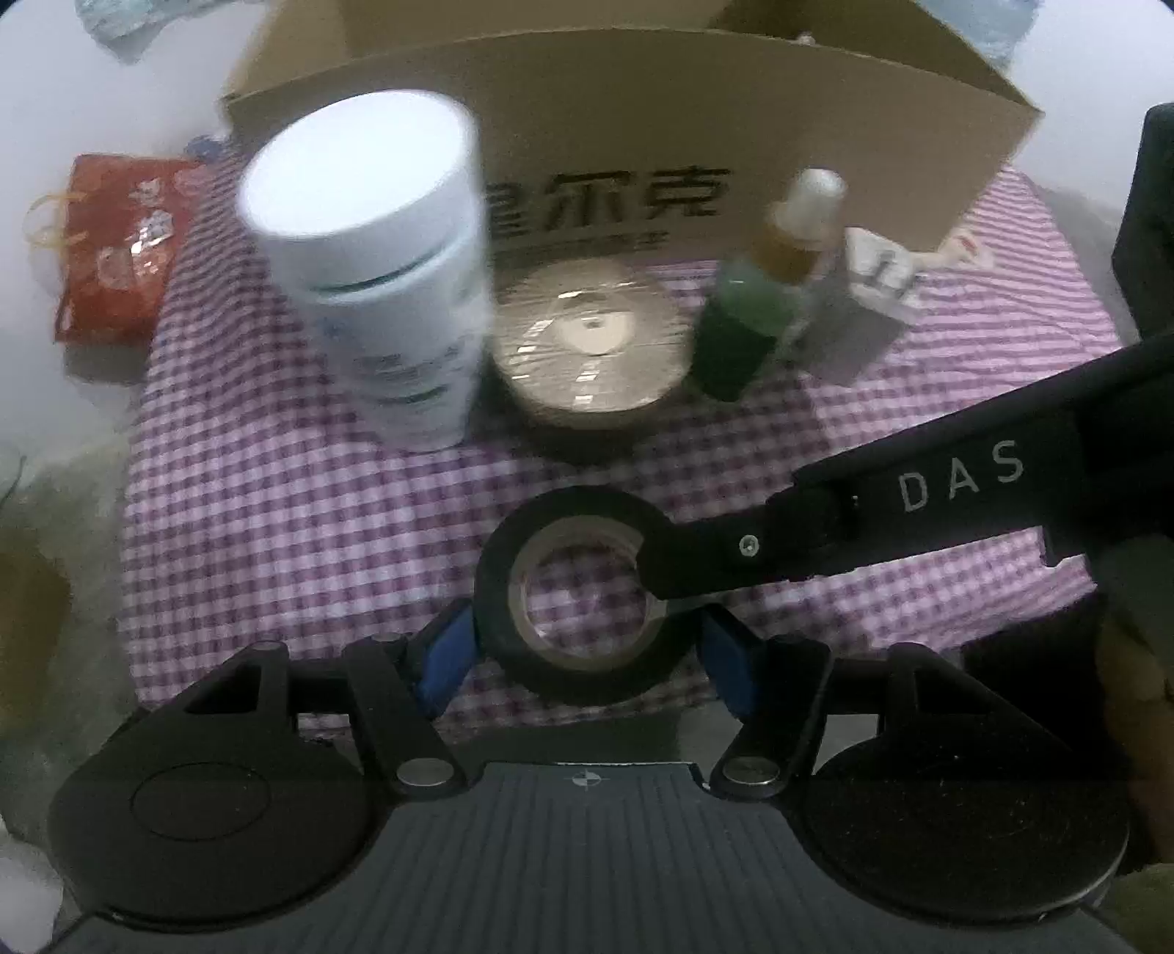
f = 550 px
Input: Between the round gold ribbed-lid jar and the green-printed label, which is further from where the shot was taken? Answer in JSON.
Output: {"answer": "round gold ribbed-lid jar"}
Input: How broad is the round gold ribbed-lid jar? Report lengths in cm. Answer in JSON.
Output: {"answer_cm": 5.6}
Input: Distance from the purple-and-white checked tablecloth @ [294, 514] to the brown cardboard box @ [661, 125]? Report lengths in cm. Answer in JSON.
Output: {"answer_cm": 16.9}
